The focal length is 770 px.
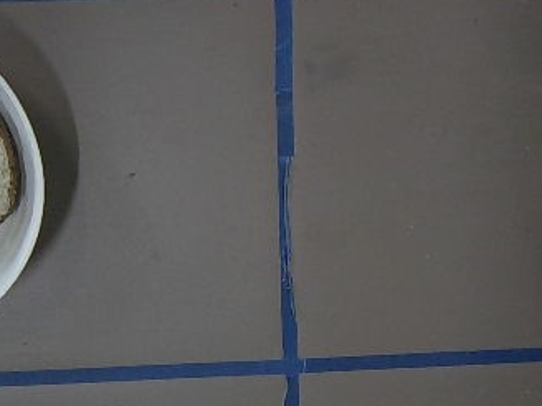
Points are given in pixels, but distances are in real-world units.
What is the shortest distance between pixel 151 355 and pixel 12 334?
0.282 ft

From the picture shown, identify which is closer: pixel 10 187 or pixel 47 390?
pixel 10 187

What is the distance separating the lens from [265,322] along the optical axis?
0.49m

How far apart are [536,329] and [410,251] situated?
9.8 centimetres

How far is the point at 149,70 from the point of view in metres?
0.45

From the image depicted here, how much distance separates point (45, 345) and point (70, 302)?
3.3 cm

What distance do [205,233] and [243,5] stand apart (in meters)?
0.14

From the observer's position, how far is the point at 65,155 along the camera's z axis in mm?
460

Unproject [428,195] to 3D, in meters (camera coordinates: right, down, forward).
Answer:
(0.096, -0.004, 0.466)

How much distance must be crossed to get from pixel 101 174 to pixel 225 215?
0.08 m

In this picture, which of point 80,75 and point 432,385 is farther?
point 432,385

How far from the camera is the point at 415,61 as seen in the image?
0.45 meters

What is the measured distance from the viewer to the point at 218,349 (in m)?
0.49

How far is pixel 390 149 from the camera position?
45.9 centimetres

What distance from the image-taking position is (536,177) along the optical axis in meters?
0.46

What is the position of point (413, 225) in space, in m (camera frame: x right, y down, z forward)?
(0.088, 0.014, 0.471)

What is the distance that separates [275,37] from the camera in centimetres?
44.2

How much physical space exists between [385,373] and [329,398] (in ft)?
0.13

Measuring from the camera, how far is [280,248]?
47.5 centimetres

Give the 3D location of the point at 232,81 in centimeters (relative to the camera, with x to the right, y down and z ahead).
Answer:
(-2.3, -7.1, 44.9)

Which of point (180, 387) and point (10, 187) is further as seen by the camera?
point (180, 387)
